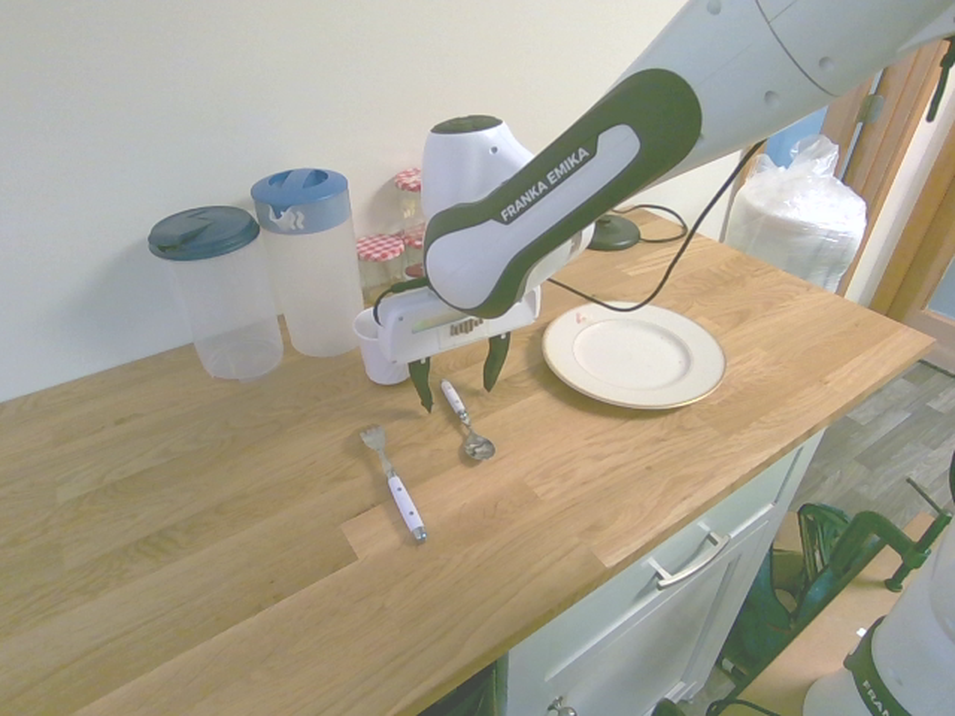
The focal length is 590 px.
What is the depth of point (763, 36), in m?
0.330
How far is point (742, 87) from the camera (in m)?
0.346
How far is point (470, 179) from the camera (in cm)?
54.2
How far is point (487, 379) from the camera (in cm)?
77.1
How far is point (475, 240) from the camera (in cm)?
45.3
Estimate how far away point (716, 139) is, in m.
0.365
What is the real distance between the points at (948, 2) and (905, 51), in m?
0.029
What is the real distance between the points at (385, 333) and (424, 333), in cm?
4.3
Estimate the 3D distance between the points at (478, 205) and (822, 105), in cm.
23.3
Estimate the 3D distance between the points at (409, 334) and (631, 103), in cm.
35.4
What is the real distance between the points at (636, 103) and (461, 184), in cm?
21.8
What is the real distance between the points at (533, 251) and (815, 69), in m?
0.201
